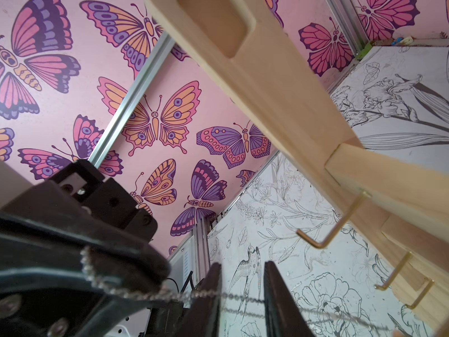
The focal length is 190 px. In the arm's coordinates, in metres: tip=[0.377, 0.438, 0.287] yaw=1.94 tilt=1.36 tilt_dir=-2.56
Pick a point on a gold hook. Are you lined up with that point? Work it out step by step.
Gold hook: pixel (408, 255)
Spot straight below the gripper: (405, 336)
Error right in the image ~ 0.059 m
Error up in the image ~ 0.021 m
Image right, in the arm's axes = (cos(yaw), sin(yaw)) = (cos(1.94), sin(1.94)) = (-0.361, 0.933)
Image up, in the arm's axes = (-sin(yaw), cos(yaw)) = (-0.933, -0.361)
Move = error right * image right + error up * image up = 0.059 * (-0.361, 0.933) + 0.021 * (-0.933, -0.361) = (-0.041, 0.047) m
Goal = tip + move = (0.377, 0.438) + (-0.041, 0.047) = (0.336, 0.485) m
Distance to move = sqrt((-0.041)**2 + 0.047**2) = 0.062 m
Lined up (within 0.02 m)? 0.062 >= 0.02, so no
